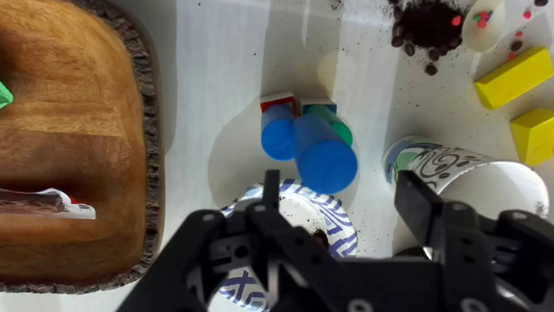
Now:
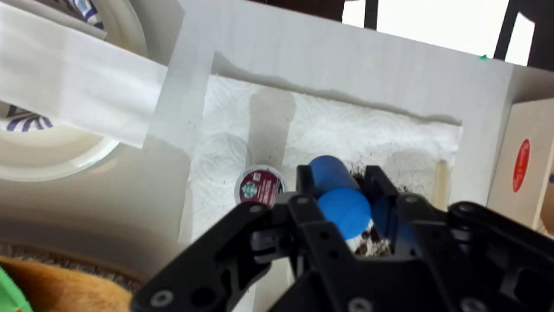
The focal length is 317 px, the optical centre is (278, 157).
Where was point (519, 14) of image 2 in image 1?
out of view
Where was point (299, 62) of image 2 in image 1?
out of view
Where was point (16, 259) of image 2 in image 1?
out of view
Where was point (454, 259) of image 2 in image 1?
on the gripper
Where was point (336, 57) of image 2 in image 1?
out of view
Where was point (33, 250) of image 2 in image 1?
out of view
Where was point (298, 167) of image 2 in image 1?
moved
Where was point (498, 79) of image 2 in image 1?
out of view
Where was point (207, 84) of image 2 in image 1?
out of view
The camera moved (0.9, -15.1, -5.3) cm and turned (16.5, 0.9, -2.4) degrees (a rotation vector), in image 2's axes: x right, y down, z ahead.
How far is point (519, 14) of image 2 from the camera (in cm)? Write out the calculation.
Match in image 1: out of view, so can't triangulate
Depth: about 36.0 cm
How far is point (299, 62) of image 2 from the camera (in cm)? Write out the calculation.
Match in image 1: out of view, so can't triangulate
Depth: about 33.6 cm
